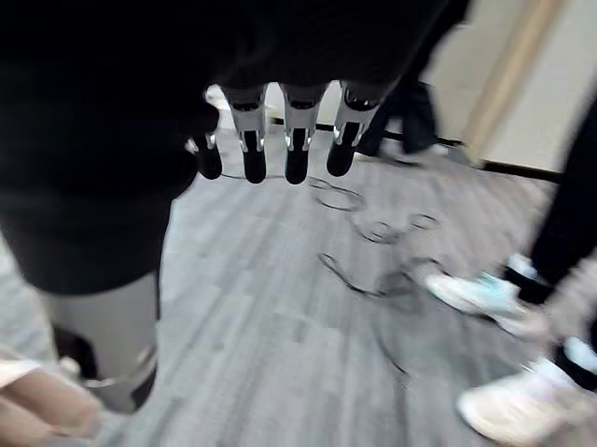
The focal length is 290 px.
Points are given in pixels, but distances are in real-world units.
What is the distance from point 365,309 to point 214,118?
79.1 cm

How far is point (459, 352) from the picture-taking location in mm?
720

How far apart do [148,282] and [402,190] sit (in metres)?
1.269

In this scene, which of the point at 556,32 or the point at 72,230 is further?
the point at 556,32

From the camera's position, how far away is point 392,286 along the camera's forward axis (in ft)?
2.825

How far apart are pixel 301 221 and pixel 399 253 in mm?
340

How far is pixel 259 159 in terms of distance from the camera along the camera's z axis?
0.579ft

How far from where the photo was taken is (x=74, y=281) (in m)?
0.074

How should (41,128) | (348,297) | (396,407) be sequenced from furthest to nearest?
(348,297)
(396,407)
(41,128)

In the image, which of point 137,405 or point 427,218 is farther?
point 427,218

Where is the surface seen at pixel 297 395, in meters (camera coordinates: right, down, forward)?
(0.010, 0.316, 0.595)

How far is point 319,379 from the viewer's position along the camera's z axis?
0.627 metres

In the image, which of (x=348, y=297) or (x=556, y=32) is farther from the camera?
(x=556, y=32)

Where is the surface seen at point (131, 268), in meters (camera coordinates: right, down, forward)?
(-0.043, 0.008, 0.079)

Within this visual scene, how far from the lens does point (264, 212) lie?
1.028 meters

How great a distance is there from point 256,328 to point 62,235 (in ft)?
2.288

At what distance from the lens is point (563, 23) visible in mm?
1233

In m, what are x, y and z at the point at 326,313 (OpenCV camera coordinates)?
(0.093, 0.196, 0.779)

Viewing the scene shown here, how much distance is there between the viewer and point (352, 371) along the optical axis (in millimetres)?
652

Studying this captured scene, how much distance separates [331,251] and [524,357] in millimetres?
557

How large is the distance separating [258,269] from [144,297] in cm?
77.6

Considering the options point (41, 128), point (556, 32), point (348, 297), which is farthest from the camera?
point (556, 32)

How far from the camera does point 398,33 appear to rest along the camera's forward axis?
0.064 metres
